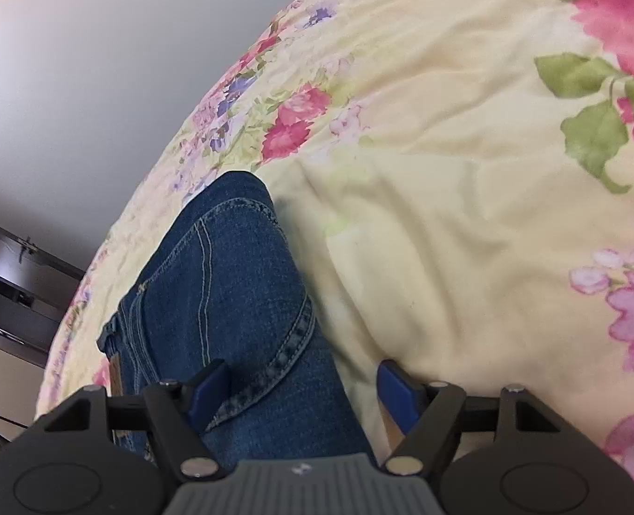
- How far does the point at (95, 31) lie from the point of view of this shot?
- 125.7 cm or so.
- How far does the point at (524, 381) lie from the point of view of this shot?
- 9.3 cm or so.
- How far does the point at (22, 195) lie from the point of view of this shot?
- 181.3 cm or so.
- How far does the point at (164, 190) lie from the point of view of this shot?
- 58.5 cm or so.
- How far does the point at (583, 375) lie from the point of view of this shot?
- 7.8 cm or so.
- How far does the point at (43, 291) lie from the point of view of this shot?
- 221.6 cm or so.
